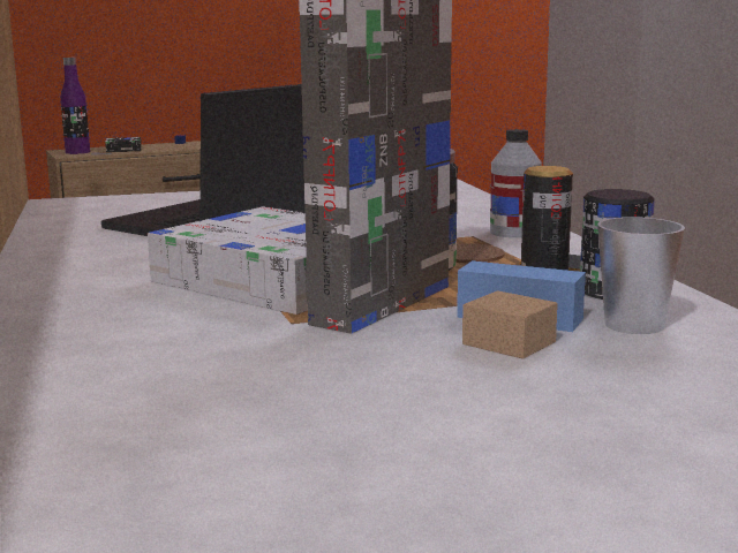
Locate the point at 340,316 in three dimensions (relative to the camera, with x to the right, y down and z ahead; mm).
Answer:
(-27, 39, 932)

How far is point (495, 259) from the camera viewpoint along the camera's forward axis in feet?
3.952

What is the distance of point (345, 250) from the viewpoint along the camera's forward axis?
91.1 centimetres

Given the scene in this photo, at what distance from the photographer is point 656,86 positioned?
88.96 inches

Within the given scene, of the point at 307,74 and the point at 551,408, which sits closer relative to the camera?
the point at 551,408

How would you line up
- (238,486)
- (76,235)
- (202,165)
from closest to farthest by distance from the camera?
(238,486) < (202,165) < (76,235)

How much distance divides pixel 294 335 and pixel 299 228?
0.740 feet

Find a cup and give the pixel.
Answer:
[638, 271]

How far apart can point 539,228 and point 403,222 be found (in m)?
0.163

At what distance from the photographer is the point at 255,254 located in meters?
1.009

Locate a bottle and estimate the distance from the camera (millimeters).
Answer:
[510,183], 1313 millimeters

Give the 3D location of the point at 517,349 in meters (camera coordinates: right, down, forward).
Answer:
(0.133, 0.066, 0.859)

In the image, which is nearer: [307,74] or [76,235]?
[307,74]

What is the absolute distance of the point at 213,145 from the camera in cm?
126.8

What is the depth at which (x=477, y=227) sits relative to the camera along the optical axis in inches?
55.10

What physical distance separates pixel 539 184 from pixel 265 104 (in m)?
0.463

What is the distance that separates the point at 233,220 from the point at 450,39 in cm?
34.8

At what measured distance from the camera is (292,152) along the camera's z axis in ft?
4.604

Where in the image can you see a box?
[510,324]

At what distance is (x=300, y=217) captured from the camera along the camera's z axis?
1.188 metres

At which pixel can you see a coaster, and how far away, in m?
(477, 252), 1.229 m
